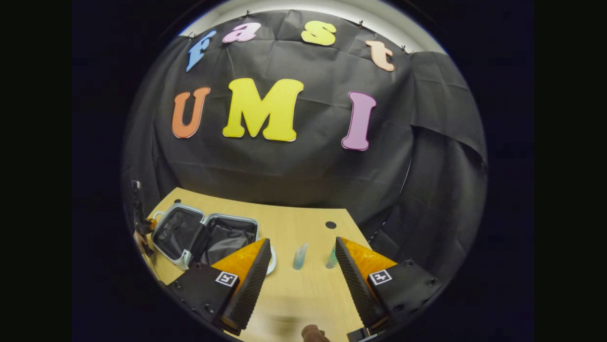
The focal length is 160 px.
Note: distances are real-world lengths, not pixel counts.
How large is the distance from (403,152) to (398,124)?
0.615 feet

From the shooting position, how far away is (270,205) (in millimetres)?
803

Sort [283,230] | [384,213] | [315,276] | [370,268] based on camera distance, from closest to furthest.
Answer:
[370,268]
[315,276]
[283,230]
[384,213]

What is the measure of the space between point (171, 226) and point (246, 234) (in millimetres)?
323

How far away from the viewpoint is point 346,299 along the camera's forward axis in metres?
0.312

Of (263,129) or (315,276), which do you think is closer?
(315,276)

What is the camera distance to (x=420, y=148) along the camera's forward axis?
76.8 cm

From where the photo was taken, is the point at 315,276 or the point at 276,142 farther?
the point at 276,142

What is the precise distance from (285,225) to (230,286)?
25.34 inches

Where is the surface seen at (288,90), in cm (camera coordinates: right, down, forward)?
(-6.5, -41.9, 63.6)

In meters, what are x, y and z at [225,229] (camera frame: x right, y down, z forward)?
(-0.309, 0.255, 0.525)

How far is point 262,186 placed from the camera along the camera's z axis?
30.44 inches

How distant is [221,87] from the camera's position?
58.4 centimetres

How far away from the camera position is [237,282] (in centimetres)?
6.2

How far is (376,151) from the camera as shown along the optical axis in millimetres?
775

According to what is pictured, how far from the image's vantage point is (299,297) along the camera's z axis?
12.36 inches

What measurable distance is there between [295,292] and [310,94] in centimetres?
86.8

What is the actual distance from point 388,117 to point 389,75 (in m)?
0.289

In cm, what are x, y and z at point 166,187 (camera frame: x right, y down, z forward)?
(-81.1, 8.5, 66.7)

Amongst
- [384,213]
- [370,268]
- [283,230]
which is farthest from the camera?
[384,213]

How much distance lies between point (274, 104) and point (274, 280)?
777 millimetres

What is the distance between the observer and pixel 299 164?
748 millimetres
